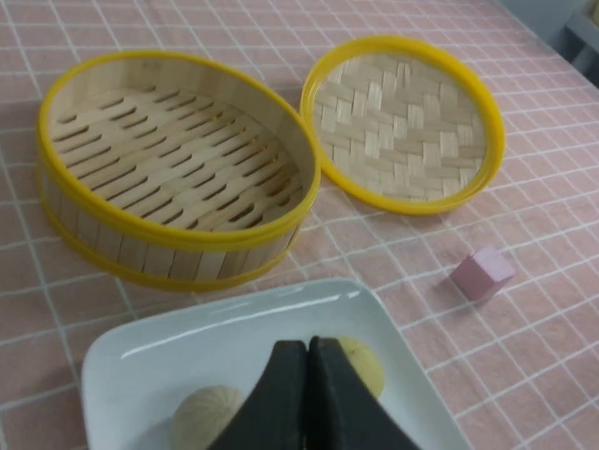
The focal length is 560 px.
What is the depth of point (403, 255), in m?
0.532
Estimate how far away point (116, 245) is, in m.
0.391
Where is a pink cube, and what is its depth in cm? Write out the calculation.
Location: (483, 272)
Endpoints: (463, 292), (502, 255)
Size in the image = √((502 − 463)² + (292 − 255)²) = 54 px
Actual size ≈ 4.9 cm
Distance = focal length × actual size ÷ size in the image = 560 × 4.9 ÷ 54 = 50.8 cm
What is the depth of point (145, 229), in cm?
37.3
